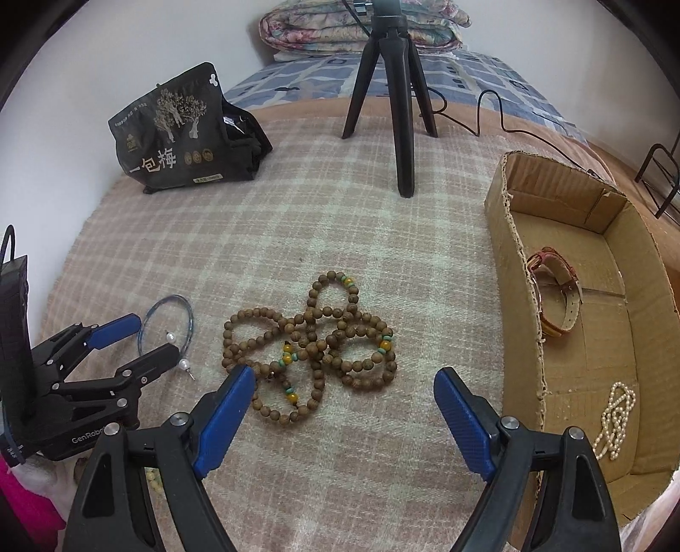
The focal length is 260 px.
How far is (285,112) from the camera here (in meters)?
0.352

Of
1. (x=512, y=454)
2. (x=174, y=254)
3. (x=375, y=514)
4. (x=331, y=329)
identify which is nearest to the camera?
(x=512, y=454)

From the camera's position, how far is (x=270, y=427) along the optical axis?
14.7 cm

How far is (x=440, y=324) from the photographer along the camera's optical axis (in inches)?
6.45

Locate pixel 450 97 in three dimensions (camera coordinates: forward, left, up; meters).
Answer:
(0.372, -0.214, 0.391)

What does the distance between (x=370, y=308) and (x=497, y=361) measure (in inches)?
3.73

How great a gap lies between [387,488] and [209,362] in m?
0.149

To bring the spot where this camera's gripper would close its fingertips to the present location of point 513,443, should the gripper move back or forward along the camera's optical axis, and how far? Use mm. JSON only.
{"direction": "back", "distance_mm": 72}

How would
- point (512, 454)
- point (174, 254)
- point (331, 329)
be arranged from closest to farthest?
point (512, 454), point (331, 329), point (174, 254)

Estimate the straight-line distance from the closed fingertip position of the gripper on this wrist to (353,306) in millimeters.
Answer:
49

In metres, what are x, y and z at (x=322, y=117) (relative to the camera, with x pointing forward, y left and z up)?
(0.323, 0.028, 0.264)

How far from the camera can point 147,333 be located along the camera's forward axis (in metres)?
0.192

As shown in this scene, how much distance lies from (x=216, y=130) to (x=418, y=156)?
22.2 cm

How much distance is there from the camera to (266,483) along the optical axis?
0.130 meters

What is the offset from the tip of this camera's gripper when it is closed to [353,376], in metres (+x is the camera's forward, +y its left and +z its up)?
(0.027, -0.006, -0.014)

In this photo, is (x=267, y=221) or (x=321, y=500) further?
(x=267, y=221)

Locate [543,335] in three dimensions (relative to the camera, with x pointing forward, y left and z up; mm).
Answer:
(144, -143, -28)

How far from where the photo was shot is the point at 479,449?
64 millimetres

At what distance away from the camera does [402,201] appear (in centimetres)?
22.2

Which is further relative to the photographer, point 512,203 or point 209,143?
point 209,143

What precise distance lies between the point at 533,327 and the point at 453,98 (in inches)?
19.72

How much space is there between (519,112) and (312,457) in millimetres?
642

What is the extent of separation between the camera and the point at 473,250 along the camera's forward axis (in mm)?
187

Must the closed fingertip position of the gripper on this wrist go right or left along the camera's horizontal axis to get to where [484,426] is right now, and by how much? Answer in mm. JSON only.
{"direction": "right", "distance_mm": 45}

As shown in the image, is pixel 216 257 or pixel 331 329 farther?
pixel 216 257

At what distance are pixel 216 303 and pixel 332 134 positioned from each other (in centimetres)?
25.4

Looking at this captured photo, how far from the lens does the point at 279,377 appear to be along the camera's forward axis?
156 millimetres
